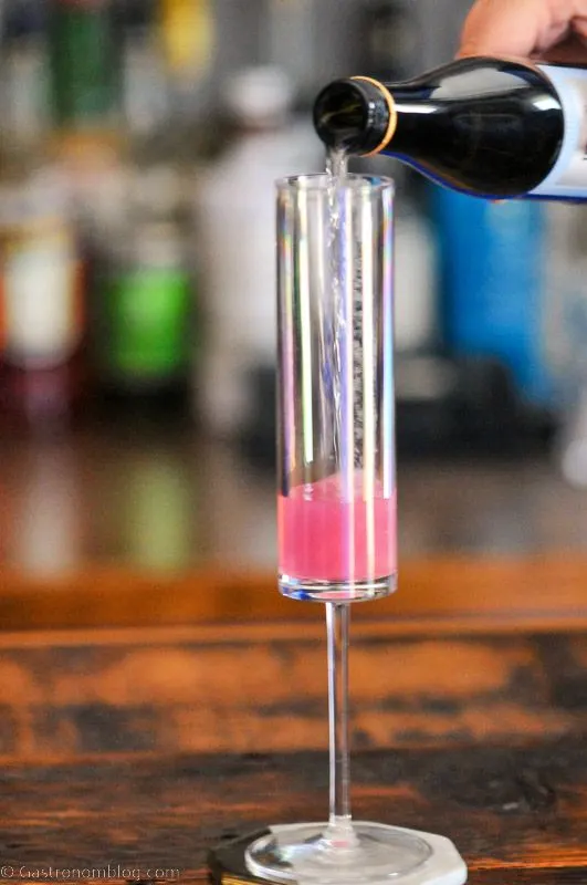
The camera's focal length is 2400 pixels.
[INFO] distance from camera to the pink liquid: 1.02 metres
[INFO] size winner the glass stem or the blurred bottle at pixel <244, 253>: the blurred bottle
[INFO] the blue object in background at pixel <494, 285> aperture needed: 0.08 metres
